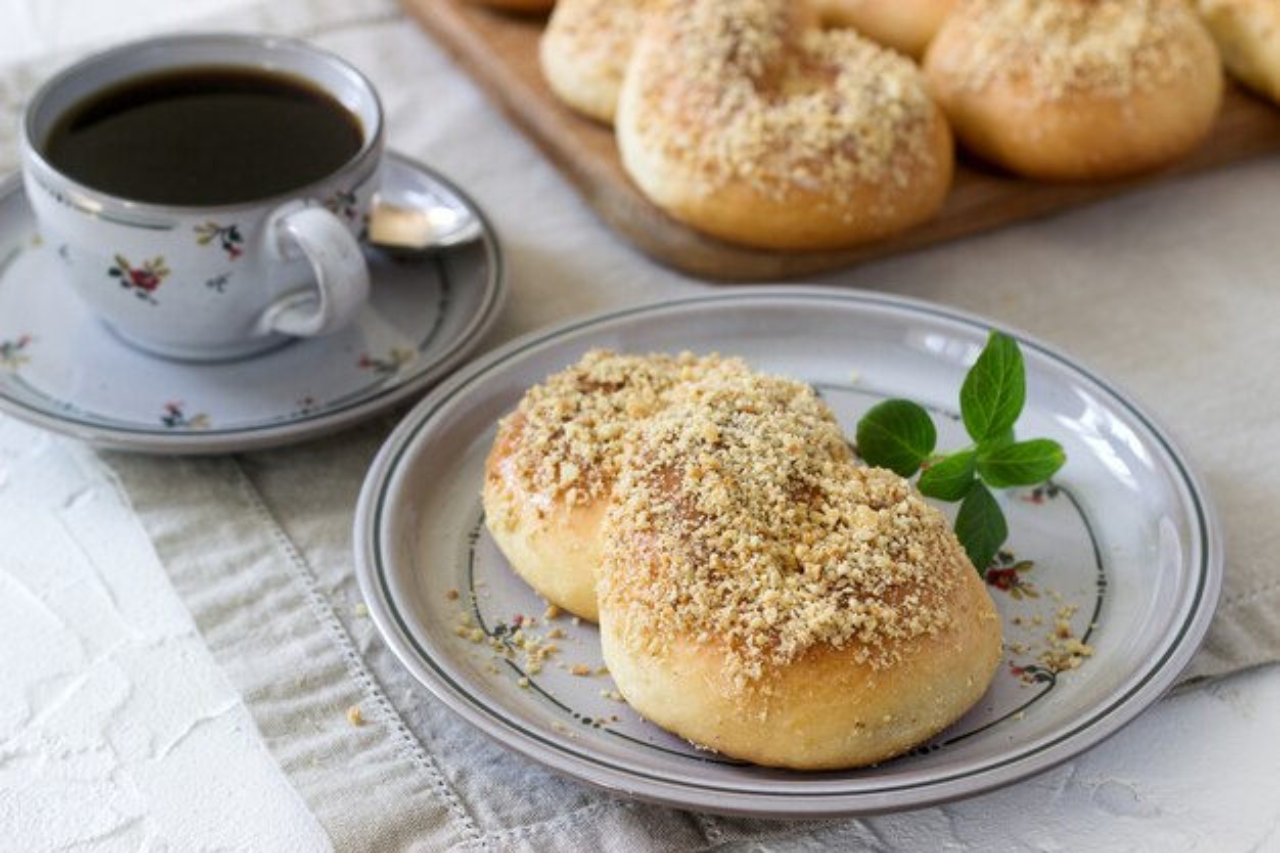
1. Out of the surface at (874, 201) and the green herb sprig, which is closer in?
the green herb sprig
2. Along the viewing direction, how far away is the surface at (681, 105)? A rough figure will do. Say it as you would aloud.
sixty-five centimetres
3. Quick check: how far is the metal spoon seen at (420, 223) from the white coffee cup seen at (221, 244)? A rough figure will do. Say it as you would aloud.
nine centimetres
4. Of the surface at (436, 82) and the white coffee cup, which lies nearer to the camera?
the white coffee cup
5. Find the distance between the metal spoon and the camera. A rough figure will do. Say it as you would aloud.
sixty-six centimetres
